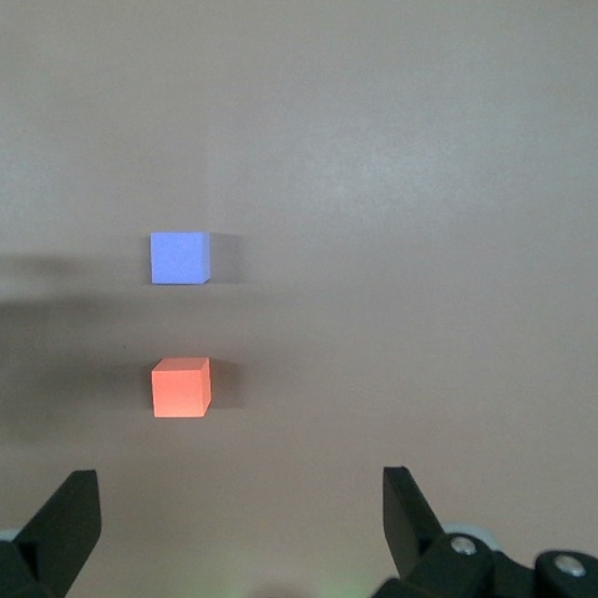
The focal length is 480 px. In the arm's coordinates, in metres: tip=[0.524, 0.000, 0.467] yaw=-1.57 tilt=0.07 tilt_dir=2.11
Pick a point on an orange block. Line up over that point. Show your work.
Orange block: at (180, 379)
Where the gripper would land: (283, 292)
Error right in the image: about -0.124 m
Error up in the image: about -0.099 m
Image right, in the arm's axes = (cos(yaw), sin(yaw)) = (cos(-1.57), sin(-1.57)) = (0.001, -1.000)
Image up, in the arm's axes = (-sin(yaw), cos(yaw)) = (1.000, 0.001)
Move = error right * image right + error up * image up = -0.124 * (0.001, -1.000) + (-0.099) * (1.000, 0.001) = (-0.099, 0.124) m
Target = tip + move = (0.524, 0.000) + (-0.099, 0.124) = (0.425, 0.124) m
Length of the move = sqrt((-0.099)^2 + 0.124^2) = 0.159 m
Lined up before the move (within 0.02 m)? 0.159 >= 0.02, so no
